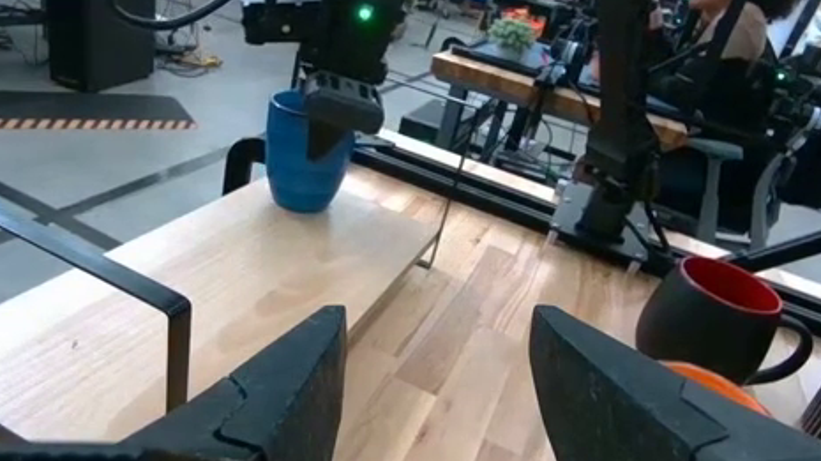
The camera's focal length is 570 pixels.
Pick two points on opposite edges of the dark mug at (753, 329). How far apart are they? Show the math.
Physical size ~ 15.6 cm
Opposite edges: (651, 298), (811, 347)
Size in the image = sqrt((811 - 651)**2 + (347 - 298)**2) = 167 px
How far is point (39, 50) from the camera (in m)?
3.611
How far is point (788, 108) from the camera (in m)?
1.499
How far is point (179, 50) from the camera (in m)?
4.066
